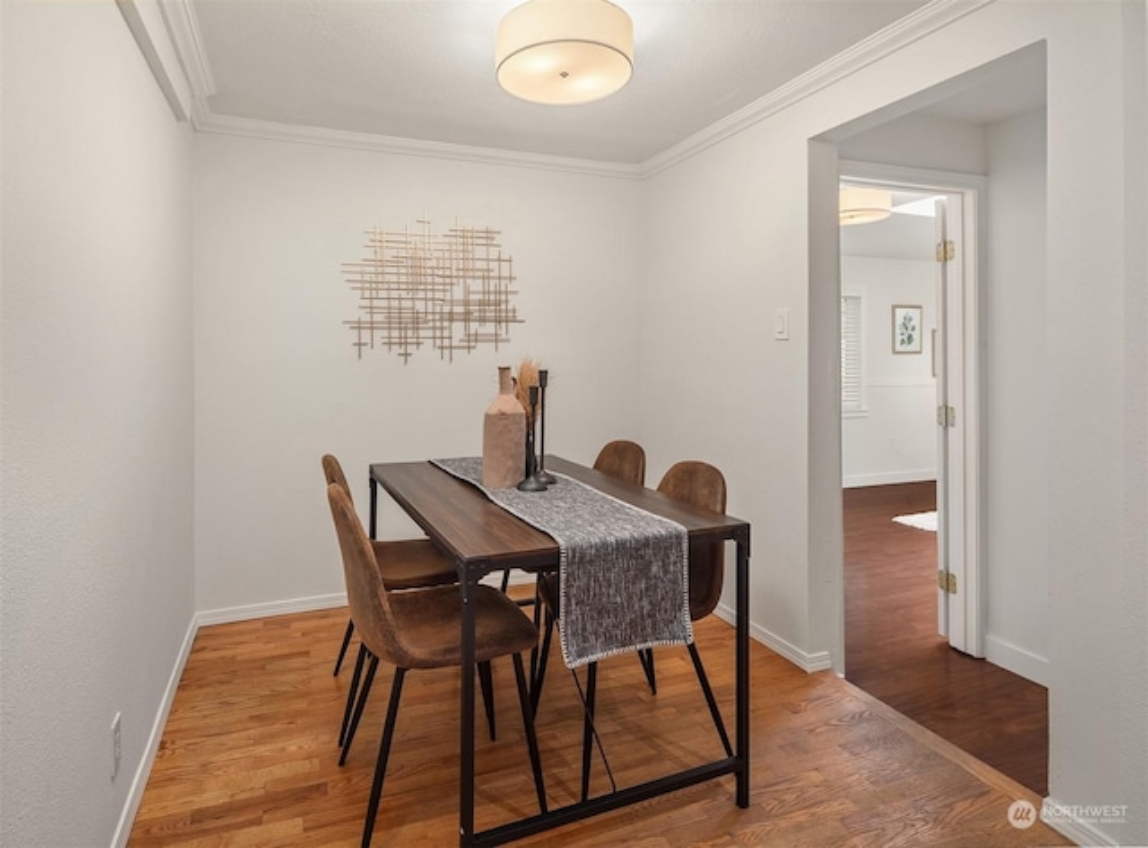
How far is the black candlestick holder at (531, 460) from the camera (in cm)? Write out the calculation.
Edges: (532, 385), (532, 492)
Real span ≈ 36.7 cm
Apparent span = 492 - 385 = 107 px
Focal length ≈ 700 px
Depth = focal length * real span / apparent span = 700 * 36.7 / 107 = 240.1 cm
